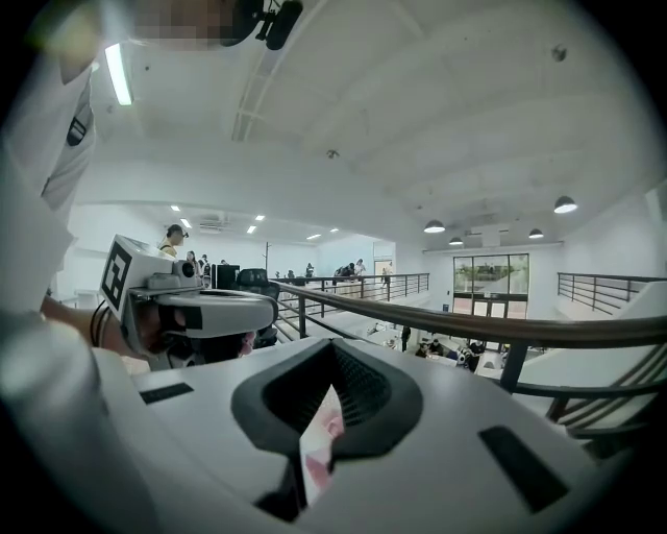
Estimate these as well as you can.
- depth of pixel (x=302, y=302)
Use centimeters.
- The depth is 134.7 cm.
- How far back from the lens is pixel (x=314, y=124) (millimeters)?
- It's roughly 2143 mm from the lens.
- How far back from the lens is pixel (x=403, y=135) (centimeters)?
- About 227.5 cm.
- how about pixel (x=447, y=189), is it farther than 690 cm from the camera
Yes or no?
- No
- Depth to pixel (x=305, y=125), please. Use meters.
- About 2.145 m.
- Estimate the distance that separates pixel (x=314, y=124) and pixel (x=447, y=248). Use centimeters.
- Roughly 649.9 cm.
